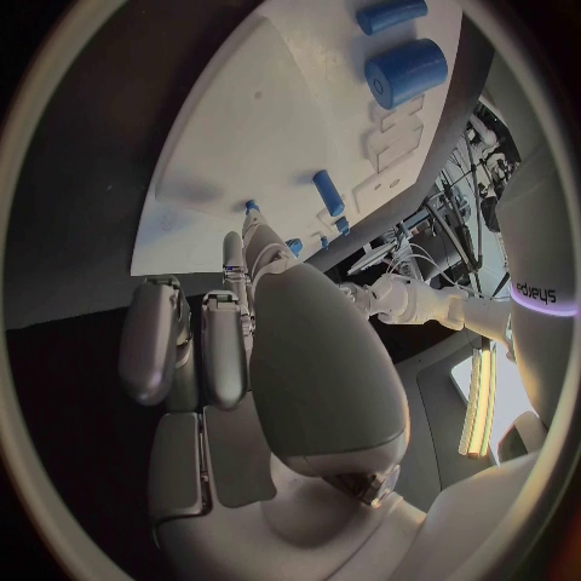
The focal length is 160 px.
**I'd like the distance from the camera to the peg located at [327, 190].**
~5.5 inches

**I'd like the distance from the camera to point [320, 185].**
~5.6 inches

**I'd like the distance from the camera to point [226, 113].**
~2.7 inches

